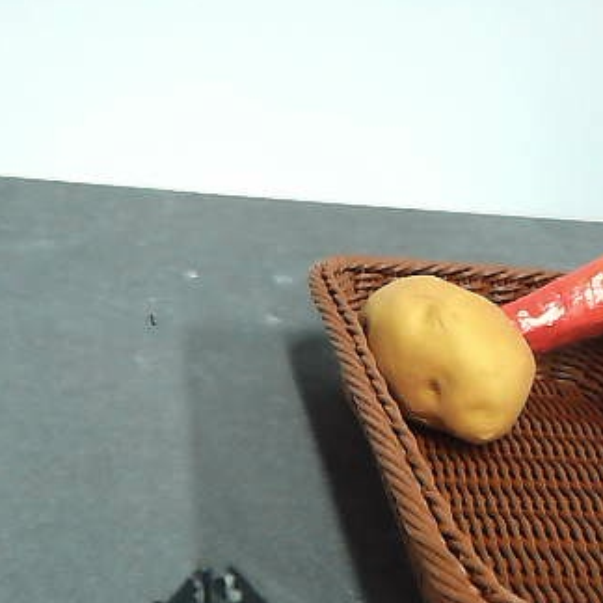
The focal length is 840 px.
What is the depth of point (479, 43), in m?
0.695
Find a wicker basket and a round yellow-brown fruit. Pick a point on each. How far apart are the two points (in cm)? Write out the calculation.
Wicker basket: pixel (602, 553), depth ≈ 34.6 cm
Round yellow-brown fruit: pixel (453, 358), depth ≈ 37.5 cm
Offset across the image ≈ 9.7 cm
Depth offset = 37.5 - 34.6 = 2.9 cm
Total distance = √(offset across the image² + depth offset²) = √(9.7² + 2.9²) = 10.1 cm
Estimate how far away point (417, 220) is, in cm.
74.0
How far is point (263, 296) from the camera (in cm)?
55.8
